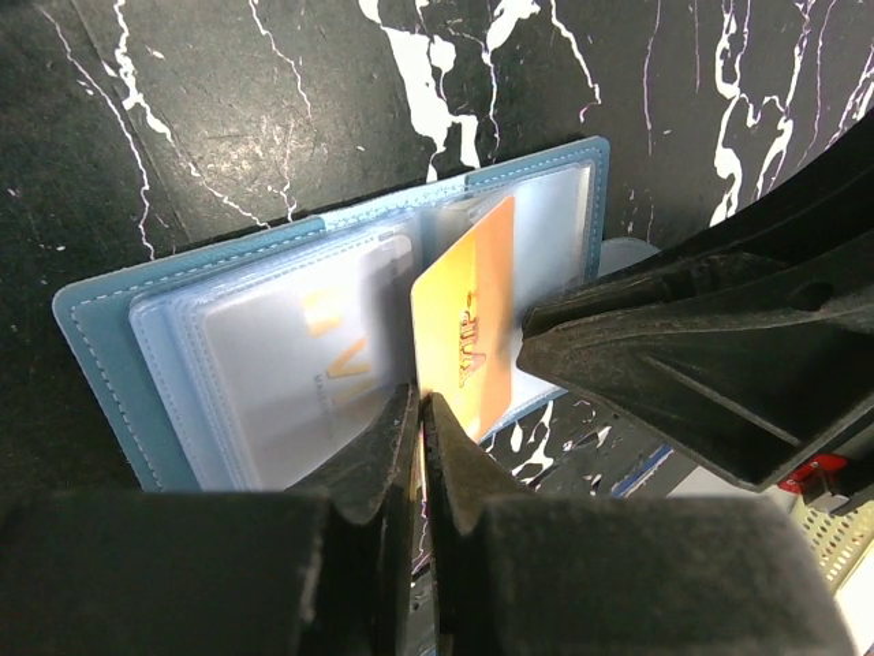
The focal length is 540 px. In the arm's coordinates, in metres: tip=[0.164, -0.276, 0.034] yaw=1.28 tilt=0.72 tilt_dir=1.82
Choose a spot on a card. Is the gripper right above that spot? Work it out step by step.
Card: at (462, 297)
Spot straight below the gripper: (398, 381)
Gap right in the picture ≈ 0.018 m
Gap up in the picture ≈ 0.025 m
Picture right, in the arm's axes = (cos(yaw), sin(yaw)) = (cos(1.28), sin(1.28)) = (0.287, 0.958)
Picture up, in the arm's axes = (-sin(yaw), cos(yaw)) = (-0.958, 0.287)
Move = gap right * picture right + gap up * picture up = 0.018 * (0.287, 0.958) + 0.025 * (-0.958, 0.287) = (-0.019, 0.024) m
New position = tip + move = (0.164, -0.276) + (-0.019, 0.024) = (0.145, -0.252) m
Distance to move = sqrt((-0.019)^2 + 0.024^2) = 0.031 m
Lined up (within 0.02 m)? 0.031 >= 0.02, so no
